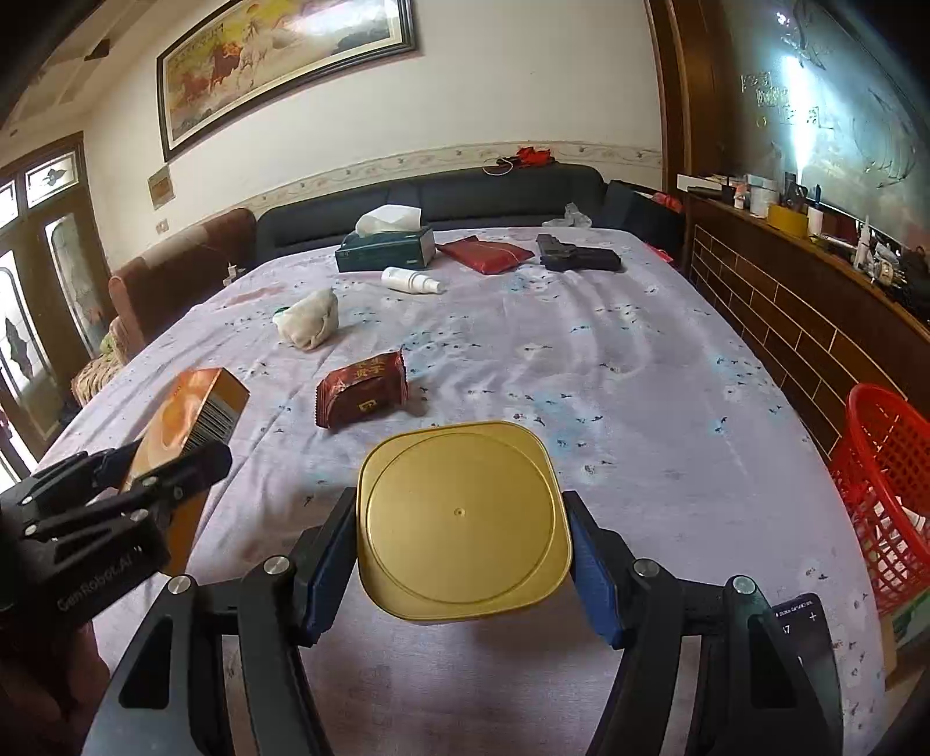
- What would the coordinates of the red snack wrapper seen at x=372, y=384 be in the camera's reference frame (x right, y down, z forward), in metres?
= (-0.059, -0.012, 0.239)
